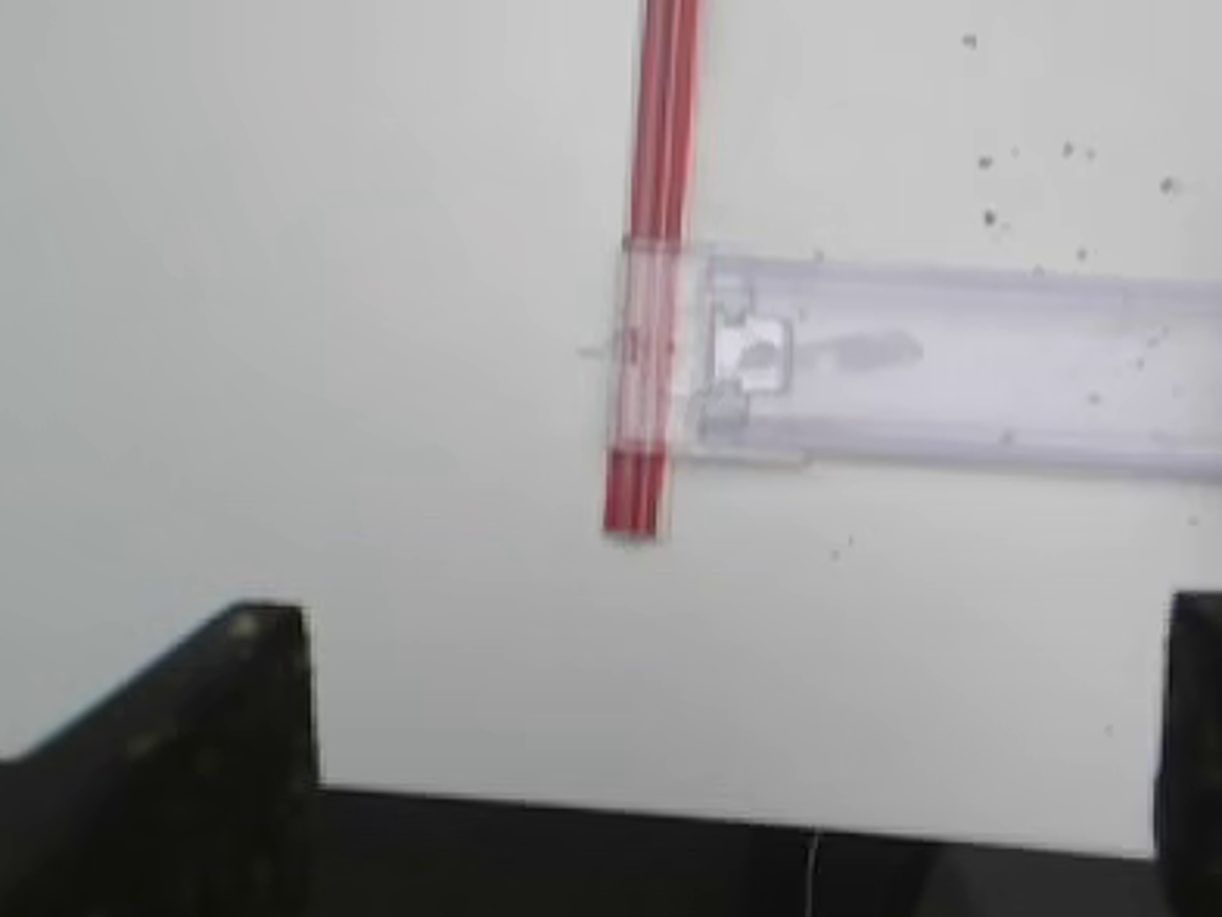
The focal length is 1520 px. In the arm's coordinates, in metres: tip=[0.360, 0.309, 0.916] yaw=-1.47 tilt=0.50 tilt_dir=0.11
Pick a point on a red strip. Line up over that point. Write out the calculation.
Red strip: pixel (666, 122)
Where the gripper would land: (732, 619)
Error right in the image ≈ -0.012 m
Error up in the image ≈ 0.093 m
Image right, in the arm's axes = (cos(yaw), sin(yaw)) = (cos(-1.47), sin(-1.47)) = (0.101, -0.995)
Image up, in the arm's axes = (-sin(yaw), cos(yaw)) = (0.995, 0.101)
Move = error right * image right + error up * image up = -0.012 * (0.101, -0.995) + 0.093 * (0.995, 0.101) = (0.091, 0.021) m
New position = tip + move = (0.360, 0.309) + (0.091, 0.021) = (0.451, 0.330) m
Length of the move = sqrt(0.091^2 + 0.021^2) = 0.093 m
Lined up already (within 0.02 m)? 0.093 >= 0.02, so no
